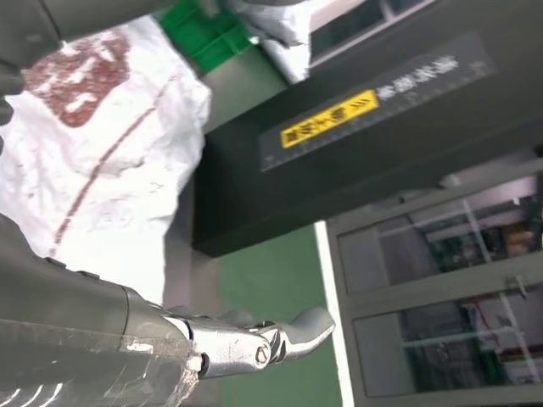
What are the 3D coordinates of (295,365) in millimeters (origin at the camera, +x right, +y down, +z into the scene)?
(31, 210, 473)

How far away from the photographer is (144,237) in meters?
0.283

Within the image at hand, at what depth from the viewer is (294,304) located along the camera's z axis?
1.719 ft

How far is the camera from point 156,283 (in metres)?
0.279

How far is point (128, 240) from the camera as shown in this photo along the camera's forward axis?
27.0 cm

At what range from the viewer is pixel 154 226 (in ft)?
0.966

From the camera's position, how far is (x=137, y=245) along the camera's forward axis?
275 mm

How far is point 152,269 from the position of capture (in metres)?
0.280

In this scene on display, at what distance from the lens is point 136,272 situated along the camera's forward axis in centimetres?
26.7

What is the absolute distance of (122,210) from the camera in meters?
0.273
